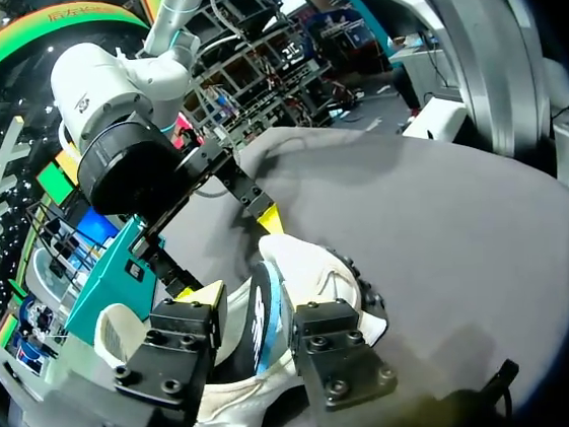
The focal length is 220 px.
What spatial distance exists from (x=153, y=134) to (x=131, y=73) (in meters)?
0.178

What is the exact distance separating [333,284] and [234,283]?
0.226m

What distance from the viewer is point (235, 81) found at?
77.51 inches

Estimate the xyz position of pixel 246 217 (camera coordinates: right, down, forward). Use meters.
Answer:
(-0.077, 0.009, 0.440)

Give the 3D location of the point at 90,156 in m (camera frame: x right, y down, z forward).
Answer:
(-0.117, -0.034, 0.088)

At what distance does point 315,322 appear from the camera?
0.075 m

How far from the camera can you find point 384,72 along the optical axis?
286.9cm

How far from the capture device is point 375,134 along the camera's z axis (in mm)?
366

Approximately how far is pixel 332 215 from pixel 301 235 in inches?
2.02

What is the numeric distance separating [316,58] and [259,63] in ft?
2.608

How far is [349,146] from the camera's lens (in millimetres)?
394

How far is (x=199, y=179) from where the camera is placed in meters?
0.164

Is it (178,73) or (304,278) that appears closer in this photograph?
(304,278)

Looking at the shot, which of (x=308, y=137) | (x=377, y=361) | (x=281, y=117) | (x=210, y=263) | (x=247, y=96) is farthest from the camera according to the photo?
(x=281, y=117)

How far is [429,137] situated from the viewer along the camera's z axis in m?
0.340

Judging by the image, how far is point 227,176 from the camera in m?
0.172

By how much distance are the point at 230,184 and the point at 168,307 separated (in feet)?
0.386

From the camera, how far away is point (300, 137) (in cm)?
58.7

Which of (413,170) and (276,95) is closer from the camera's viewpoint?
(413,170)

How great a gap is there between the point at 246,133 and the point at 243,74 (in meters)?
0.687

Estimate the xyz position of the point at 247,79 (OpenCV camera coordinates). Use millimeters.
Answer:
(-369, -1463, 1997)

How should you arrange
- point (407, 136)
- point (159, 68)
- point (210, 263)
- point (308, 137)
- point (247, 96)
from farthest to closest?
point (247, 96) → point (308, 137) → point (210, 263) → point (407, 136) → point (159, 68)

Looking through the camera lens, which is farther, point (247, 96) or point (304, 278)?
point (247, 96)
